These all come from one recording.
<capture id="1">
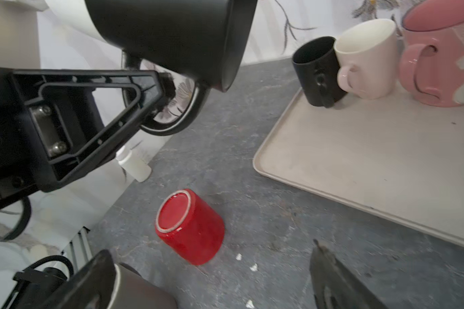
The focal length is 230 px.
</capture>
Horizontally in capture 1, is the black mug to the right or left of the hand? right
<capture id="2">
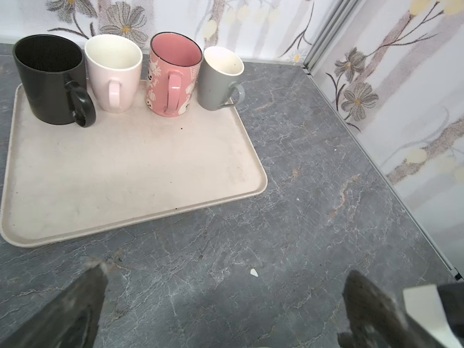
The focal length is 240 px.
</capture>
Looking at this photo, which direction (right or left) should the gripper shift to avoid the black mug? right
